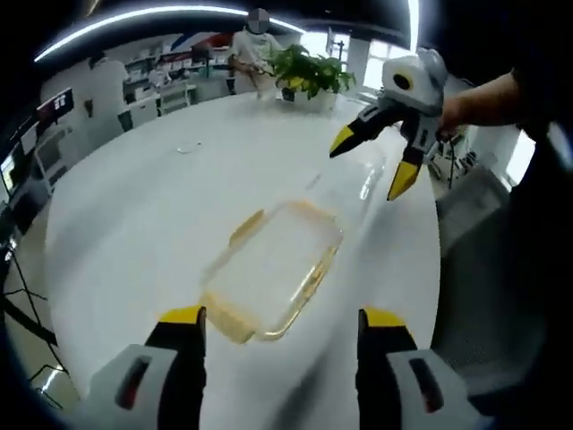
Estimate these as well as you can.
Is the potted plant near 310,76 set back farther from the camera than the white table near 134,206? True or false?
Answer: True.
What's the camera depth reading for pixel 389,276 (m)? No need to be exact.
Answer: ~0.21 m.
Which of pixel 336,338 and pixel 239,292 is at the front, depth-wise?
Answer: Pixel 336,338.
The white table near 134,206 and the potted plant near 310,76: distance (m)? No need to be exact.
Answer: ~0.76 m.
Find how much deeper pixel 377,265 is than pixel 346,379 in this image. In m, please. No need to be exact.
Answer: ~0.10 m.
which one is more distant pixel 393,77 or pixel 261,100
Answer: Pixel 261,100.
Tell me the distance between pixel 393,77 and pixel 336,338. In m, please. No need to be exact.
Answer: ~0.30 m.
